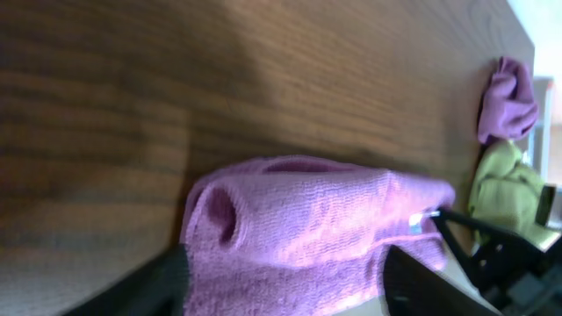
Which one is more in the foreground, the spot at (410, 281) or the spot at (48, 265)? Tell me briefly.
The spot at (410, 281), it seems.
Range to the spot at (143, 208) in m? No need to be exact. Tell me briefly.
Approximately 0.13 meters.
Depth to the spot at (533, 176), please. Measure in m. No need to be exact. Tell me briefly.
About 0.48 meters from the camera.
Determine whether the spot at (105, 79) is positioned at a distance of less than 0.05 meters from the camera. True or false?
False.
